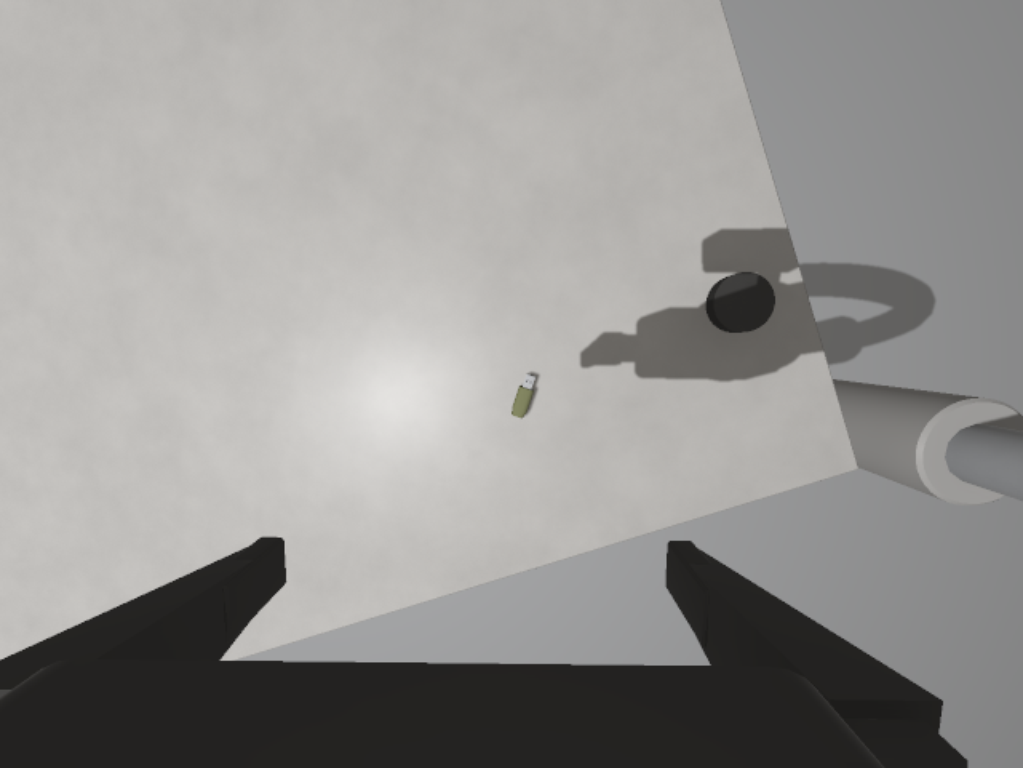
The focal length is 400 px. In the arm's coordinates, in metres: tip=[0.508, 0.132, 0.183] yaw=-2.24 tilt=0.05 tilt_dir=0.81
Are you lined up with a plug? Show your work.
Plug: at (523, 397)
Where the gripper would land: (517, 408)
Gap right in the image ≈ 0.005 m
Gap up in the image ≈ 0.009 m
Image right, in the arm's axes = (cos(yaw), sin(yaw)) = (cos(-2.24), sin(-2.24)) = (-0.620, -0.784)
Image up, in the arm's axes = (-sin(yaw), cos(yaw)) = (0.784, -0.620)
Move = gap right * image right + gap up * image up = 0.005 * (-0.620, -0.784) + 0.009 * (0.784, -0.620) = (0.004, -0.009) m
Target = tip + move = (0.508, 0.132) + (0.004, -0.009) = (0.512, 0.123) m
Length of the move = sqrt(0.004^2 + (-0.009)^2) = 0.010 m
Lined up (within 0.02 m)? 0.010 < 0.02, so yes
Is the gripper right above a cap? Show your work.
Cap: at (740, 303)
Where the gripper would land: (517, 408)
Gap right in the image ≈ 0.181 m
Gap up in the image ≈ 0.090 m
Image right, in the arm's axes = (cos(yaw), sin(yaw)) = (cos(-2.24), sin(-2.24)) = (-0.620, -0.784)
Image up, in the arm's axes = (-sin(yaw), cos(yaw)) = (0.784, -0.620)
Move = gap right * image right + gap up * image up = 0.181 * (-0.620, -0.784) + 0.090 * (0.784, -0.620) = (-0.042, -0.198) m
Target = tip + move = (0.508, 0.132) + (-0.042, -0.198) = (0.466, -0.066) m
Length of the move = sqrt((-0.042)^2 + (-0.198)^2) = 0.202 m
Lined up (within 0.02 m)? 0.202 >= 0.02, so no
